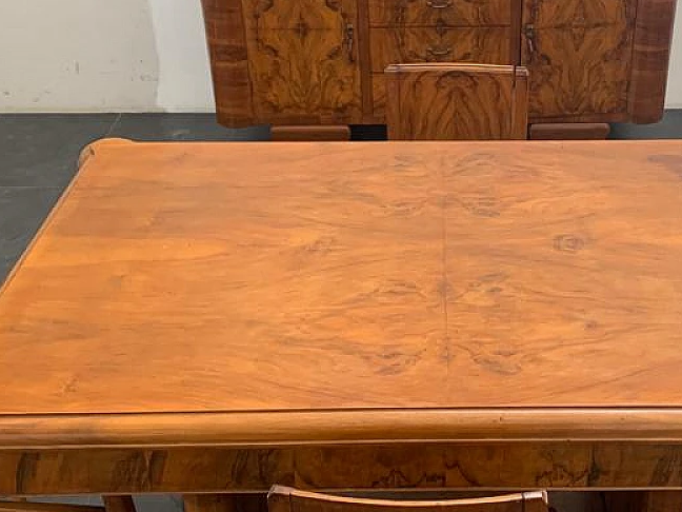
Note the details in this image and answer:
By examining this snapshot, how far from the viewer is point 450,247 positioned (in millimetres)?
1588

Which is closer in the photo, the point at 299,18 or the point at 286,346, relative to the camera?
the point at 286,346

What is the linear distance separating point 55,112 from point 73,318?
2633mm

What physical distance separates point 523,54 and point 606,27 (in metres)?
0.29

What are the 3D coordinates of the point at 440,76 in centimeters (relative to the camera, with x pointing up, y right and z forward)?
(39, 22, 208)

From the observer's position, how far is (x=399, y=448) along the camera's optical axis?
1269mm

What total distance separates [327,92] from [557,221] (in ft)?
5.83

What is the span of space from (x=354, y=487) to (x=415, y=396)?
0.15m

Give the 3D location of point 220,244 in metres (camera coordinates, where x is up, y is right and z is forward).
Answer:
(0.02, -0.20, 1.65)

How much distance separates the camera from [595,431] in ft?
4.03

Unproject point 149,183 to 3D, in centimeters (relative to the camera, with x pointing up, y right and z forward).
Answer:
(13, -35, 185)

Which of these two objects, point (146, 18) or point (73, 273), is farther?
point (146, 18)

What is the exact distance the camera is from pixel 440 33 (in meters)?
3.16

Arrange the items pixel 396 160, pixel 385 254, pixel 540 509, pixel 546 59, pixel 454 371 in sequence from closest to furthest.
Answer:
pixel 540 509 < pixel 454 371 < pixel 385 254 < pixel 396 160 < pixel 546 59

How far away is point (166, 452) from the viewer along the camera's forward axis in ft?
4.29

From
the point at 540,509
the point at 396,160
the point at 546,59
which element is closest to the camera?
the point at 540,509

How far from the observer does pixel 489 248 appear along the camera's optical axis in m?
1.58

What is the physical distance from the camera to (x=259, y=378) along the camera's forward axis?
135 cm

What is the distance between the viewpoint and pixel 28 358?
142 centimetres

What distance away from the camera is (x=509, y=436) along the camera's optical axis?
1.23m

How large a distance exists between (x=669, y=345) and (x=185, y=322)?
70 cm

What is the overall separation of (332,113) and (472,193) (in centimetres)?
167

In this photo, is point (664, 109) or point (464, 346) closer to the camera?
point (464, 346)
